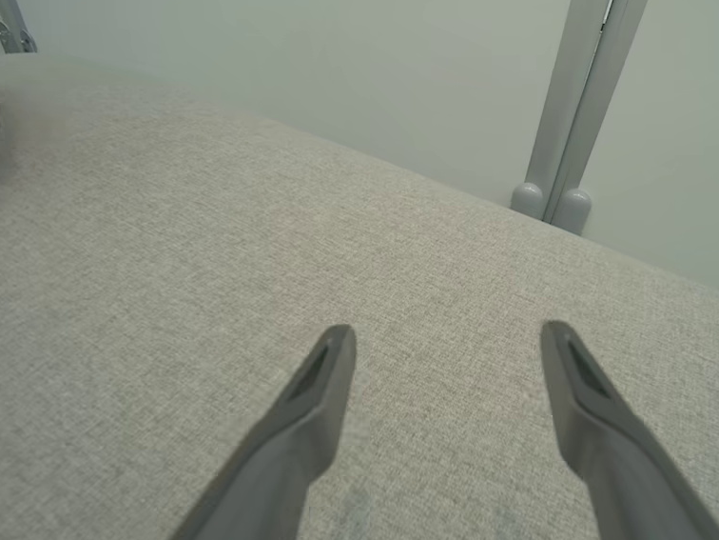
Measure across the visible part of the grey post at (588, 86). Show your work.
Real size ≈ 7.0 cm
Edge pixels: (551, 76), (613, 94)
Apparent size = sqrt((613 - 551)^2 + (94 - 76)^2) = 65 px
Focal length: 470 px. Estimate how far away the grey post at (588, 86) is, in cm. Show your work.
Depth = focal length * real size / apparent size = 470 * 7.0 / 65 = 50.6 cm
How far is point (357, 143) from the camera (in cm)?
66.9
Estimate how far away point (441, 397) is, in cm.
17.9
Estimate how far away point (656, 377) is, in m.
0.20
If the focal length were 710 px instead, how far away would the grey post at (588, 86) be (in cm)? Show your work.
Depth = focal length * real size / apparent size = 710 * 7.0 / 65 = 76.5 cm
